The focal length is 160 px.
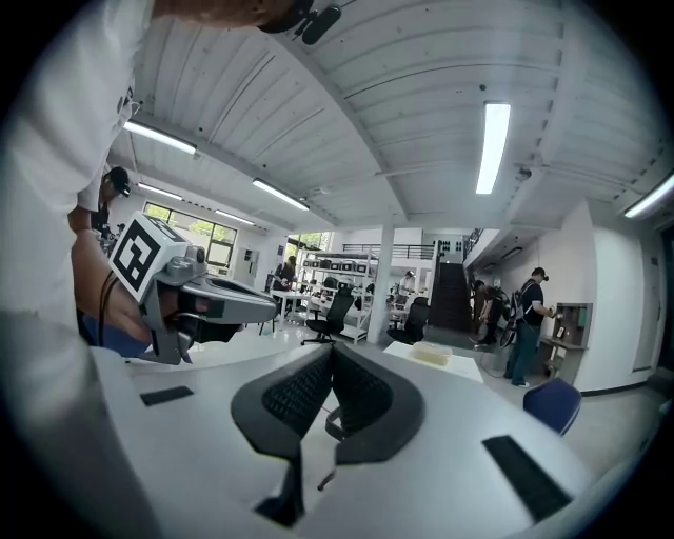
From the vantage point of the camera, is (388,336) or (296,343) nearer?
(296,343)

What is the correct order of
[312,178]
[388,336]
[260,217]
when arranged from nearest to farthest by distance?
[312,178] < [388,336] < [260,217]

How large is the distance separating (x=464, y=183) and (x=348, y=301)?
279.0 centimetres

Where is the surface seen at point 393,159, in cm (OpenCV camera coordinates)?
(75.2, -147.5, 186.2)

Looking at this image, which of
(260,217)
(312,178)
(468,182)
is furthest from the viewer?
(260,217)

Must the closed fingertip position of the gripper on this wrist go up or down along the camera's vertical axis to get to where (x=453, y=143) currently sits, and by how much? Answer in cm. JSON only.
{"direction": "up", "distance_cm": 149.8}

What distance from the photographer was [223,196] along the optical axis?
136.95 inches

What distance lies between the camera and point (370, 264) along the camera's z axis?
3.166 m

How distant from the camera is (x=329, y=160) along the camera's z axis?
6.957 feet

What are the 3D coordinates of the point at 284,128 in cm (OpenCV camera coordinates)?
(-67.3, -173.3, 155.3)

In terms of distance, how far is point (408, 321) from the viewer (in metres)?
2.874

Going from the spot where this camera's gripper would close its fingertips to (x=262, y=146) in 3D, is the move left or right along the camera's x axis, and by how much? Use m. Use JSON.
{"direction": "left", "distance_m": 1.111}

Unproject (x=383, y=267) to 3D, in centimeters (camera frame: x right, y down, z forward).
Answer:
(99.8, 2.5, 339.9)

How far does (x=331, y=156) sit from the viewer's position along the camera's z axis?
79.65 inches

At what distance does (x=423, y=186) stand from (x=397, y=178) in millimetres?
490

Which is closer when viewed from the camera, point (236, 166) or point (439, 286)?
point (236, 166)

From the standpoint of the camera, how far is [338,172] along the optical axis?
2.369 meters

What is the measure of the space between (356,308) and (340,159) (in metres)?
2.794

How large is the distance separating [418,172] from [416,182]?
0.869 ft

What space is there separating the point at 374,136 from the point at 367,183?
1.020 metres

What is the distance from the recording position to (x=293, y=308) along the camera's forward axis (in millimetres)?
4164

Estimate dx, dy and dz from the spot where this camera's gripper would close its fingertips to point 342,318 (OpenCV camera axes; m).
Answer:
(0.082, 0.855, 2.588)

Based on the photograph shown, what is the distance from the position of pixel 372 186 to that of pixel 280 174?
5.540 feet

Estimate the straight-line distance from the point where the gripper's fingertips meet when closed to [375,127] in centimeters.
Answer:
213.2

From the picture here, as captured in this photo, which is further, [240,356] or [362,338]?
[362,338]

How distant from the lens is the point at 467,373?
0.455 meters

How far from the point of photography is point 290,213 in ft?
14.257
